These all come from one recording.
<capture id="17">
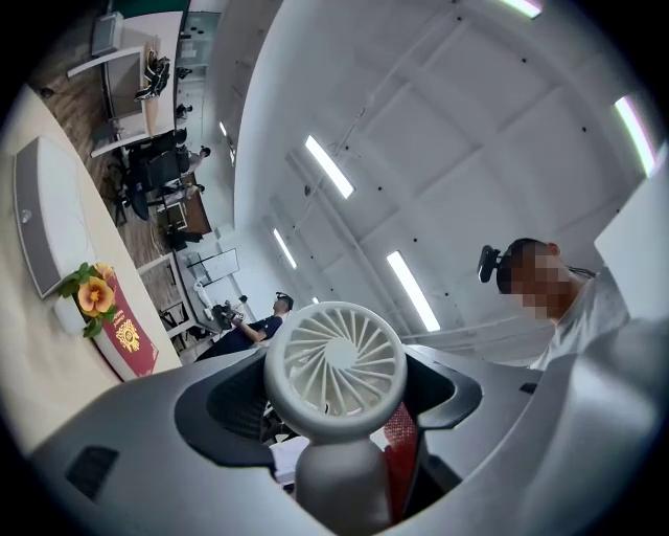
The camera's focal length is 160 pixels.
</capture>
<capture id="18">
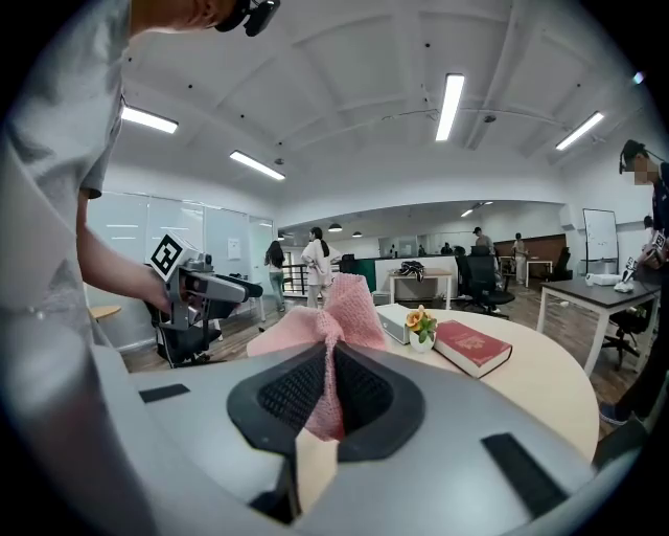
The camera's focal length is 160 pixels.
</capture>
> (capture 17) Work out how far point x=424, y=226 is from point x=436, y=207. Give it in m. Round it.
0.4 meters
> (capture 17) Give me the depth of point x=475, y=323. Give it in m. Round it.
2.1 meters
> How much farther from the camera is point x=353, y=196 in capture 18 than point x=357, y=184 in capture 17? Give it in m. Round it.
0.7 meters
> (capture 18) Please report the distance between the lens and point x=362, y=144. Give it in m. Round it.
3.1 meters
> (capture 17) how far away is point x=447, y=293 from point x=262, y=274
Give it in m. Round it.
5.0 meters
